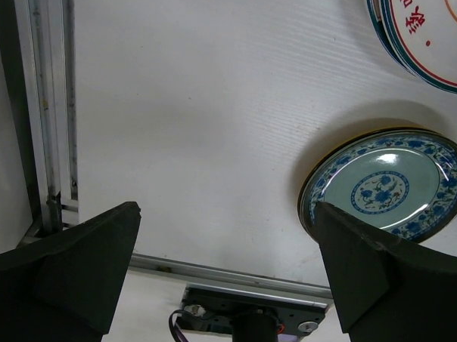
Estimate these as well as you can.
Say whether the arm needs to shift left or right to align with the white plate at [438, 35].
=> right
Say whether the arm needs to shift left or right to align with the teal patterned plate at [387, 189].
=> right
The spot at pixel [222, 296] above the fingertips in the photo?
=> no
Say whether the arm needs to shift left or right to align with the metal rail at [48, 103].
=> left
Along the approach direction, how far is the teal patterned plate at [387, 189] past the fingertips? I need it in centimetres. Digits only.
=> 8.2
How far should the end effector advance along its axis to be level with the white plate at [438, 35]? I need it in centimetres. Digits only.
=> 11.1
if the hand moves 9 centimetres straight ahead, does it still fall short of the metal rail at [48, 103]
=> yes
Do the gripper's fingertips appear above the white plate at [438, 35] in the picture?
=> no
